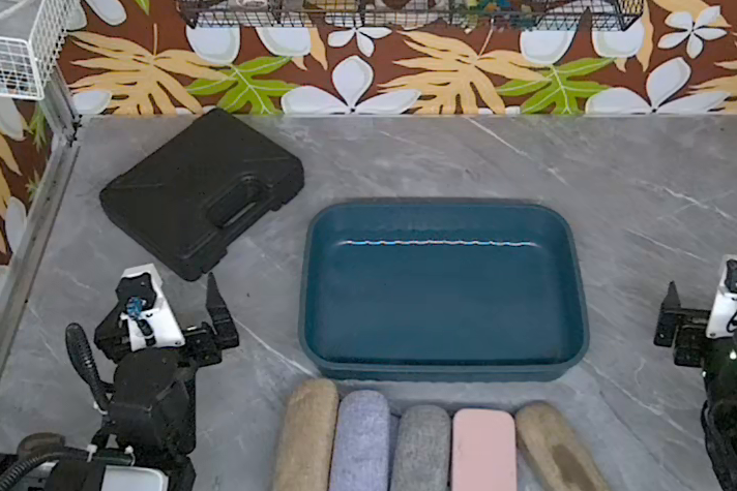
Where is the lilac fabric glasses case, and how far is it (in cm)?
(357, 488), 79.8 cm
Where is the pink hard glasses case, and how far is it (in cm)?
(484, 439), 83.5 cm
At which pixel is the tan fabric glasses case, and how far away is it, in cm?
(307, 431), 83.8 cm
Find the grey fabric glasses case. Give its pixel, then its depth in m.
(419, 478), 0.806 m
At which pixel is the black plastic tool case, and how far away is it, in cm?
(182, 202), 105.8 cm
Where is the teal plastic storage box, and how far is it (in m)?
(469, 285), 1.033 m
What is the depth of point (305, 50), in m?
1.170
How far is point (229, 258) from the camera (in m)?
1.064
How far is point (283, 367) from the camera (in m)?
0.960
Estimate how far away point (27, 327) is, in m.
1.002
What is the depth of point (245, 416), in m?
0.914
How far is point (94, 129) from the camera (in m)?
1.239
